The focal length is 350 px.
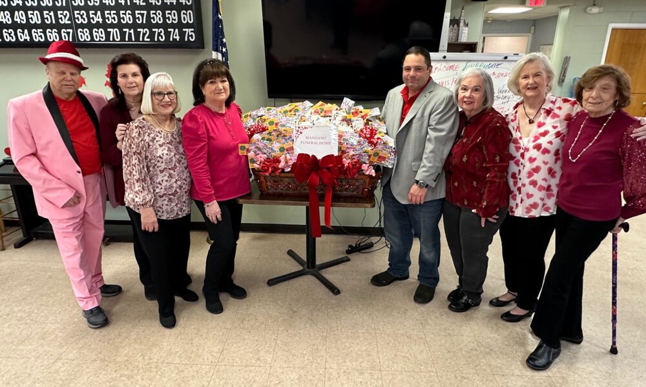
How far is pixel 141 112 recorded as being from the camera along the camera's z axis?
6.38 ft

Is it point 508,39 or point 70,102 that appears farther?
point 508,39

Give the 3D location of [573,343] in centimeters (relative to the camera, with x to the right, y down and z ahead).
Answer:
(142, 85, 200)

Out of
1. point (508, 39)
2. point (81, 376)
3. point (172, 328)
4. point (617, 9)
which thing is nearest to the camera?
point (81, 376)

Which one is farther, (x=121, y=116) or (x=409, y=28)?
(x=409, y=28)

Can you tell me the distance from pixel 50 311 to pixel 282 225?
1.88 metres

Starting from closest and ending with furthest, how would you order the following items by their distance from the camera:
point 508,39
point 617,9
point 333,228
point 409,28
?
point 409,28, point 333,228, point 617,9, point 508,39

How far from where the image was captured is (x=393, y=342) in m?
2.01

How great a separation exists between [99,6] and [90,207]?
1791 mm

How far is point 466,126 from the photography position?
199 centimetres

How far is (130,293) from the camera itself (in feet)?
8.17

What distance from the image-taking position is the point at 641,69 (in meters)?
5.67

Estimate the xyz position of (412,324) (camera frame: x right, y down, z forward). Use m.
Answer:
(0.55, 0.80, 2.16)

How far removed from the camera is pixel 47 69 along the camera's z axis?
1912 mm

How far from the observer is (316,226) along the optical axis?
2164 mm

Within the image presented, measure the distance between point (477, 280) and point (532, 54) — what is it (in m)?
1.32

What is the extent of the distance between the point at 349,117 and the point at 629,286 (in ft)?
8.17

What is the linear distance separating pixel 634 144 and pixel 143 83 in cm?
245

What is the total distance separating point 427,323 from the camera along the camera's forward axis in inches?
85.4

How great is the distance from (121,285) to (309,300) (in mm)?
1400

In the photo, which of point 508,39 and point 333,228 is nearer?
point 333,228

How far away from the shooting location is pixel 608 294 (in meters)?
2.50

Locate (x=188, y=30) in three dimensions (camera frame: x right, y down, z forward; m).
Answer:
(-1.11, -1.34, 2.91)
